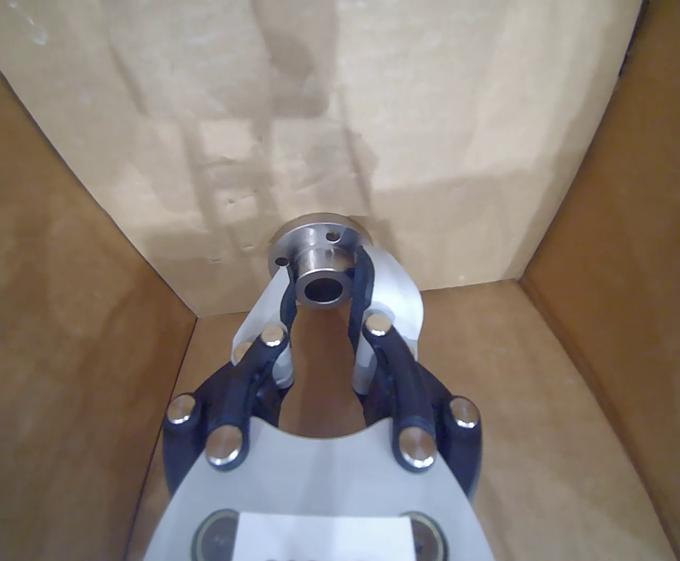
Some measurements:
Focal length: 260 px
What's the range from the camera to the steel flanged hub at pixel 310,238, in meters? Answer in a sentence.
Along the camera's viewing axis, the steel flanged hub at pixel 310,238 is 0.117 m out.

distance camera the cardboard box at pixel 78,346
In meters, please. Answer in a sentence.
The camera depth at the cardboard box at pixel 78,346 is 0.093 m.

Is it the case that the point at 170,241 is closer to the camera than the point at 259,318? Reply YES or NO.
NO

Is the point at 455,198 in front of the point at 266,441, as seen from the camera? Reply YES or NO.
NO

